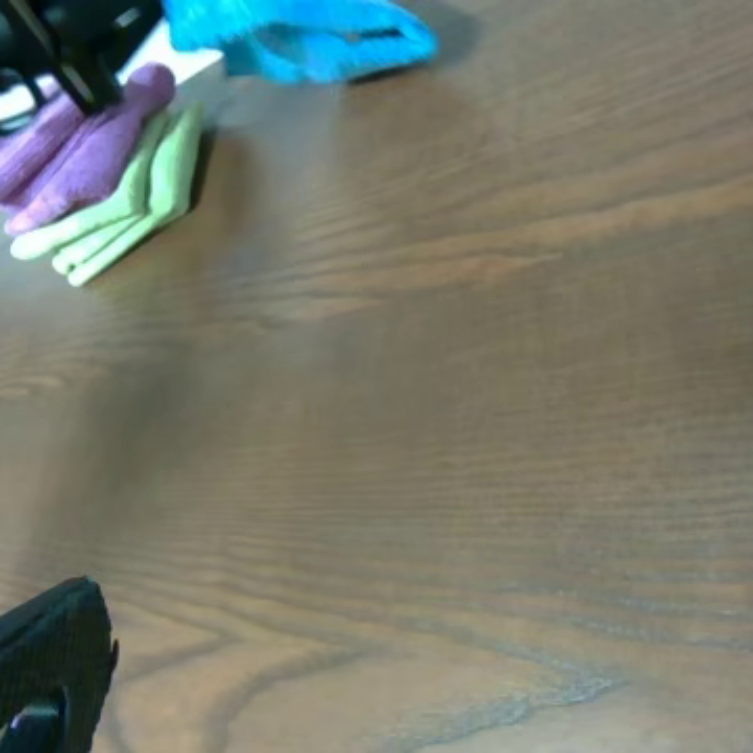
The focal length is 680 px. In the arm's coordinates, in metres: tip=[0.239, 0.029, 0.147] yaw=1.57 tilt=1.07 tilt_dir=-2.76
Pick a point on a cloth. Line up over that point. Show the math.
Cloth: at (287, 40)
Going straight down, the gripper lands at: (709, 703)
Error right in the image ≈ -0.152 m
Error up in the image ≈ 0.355 m
Image right, in the arm's axes = (cos(yaw), sin(yaw)) = (cos(1.57), sin(1.57)) = (0.001, 1.000)
Image up, in the arm's axes = (-sin(yaw), cos(yaw)) = (-1.000, 0.001)
Move = error right × image right + error up × image up = -0.152 × (0.001, 1.000) + 0.355 × (-1.000, 0.001) = (-0.355, -0.152) m
Goal = tip + move = (0.239, 0.029) + (-0.355, -0.152) = (-0.116, -0.123) m
Length of the move = √((-0.355)² + (-0.152)²) = 0.386 m
Already lined up (within 0.02 m)? 0.386 ≥ 0.02, so no
